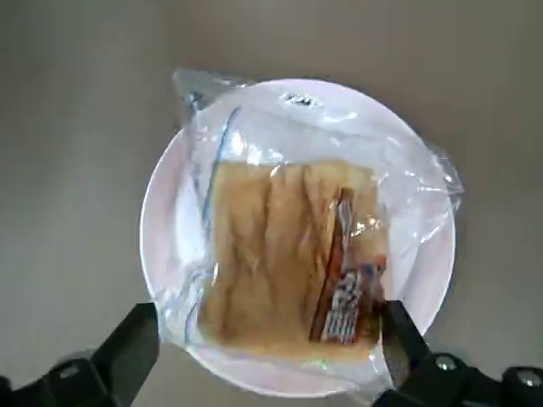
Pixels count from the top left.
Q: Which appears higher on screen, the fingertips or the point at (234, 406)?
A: The fingertips.
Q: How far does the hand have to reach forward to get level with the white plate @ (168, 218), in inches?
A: Roughly 3.5 inches.
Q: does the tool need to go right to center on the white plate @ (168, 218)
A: No.
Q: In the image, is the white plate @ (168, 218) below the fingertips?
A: No.
